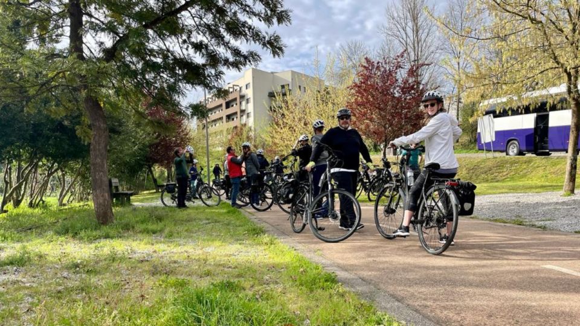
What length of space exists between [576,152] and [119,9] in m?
11.4

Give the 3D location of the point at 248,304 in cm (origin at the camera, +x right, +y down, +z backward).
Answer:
(-30, 101, -246)

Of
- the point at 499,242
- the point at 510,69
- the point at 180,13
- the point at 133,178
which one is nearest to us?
the point at 499,242

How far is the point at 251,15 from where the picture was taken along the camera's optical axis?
25.7 ft

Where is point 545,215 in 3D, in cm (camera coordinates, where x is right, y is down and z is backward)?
(520, 106, -703)

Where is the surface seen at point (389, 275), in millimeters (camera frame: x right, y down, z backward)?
(976, 1100, -3377)

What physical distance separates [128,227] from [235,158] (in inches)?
156

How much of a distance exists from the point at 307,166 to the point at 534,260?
308cm

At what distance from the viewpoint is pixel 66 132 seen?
12766mm

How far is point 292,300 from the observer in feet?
8.98

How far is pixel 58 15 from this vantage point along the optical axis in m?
7.12

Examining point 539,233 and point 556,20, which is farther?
point 556,20

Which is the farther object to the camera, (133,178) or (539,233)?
(133,178)

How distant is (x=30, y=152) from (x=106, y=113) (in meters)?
3.08

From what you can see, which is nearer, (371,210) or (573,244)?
(573,244)

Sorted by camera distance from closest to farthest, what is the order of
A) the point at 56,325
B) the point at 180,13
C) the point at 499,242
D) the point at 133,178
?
the point at 56,325 → the point at 499,242 → the point at 180,13 → the point at 133,178

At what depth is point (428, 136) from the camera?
14.1 feet

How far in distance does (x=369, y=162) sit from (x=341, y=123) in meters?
0.86

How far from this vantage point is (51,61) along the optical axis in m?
6.14

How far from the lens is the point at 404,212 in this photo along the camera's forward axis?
466 cm

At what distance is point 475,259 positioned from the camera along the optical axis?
3.88 meters

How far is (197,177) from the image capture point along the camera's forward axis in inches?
483

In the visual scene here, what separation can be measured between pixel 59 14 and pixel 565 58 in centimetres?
1106
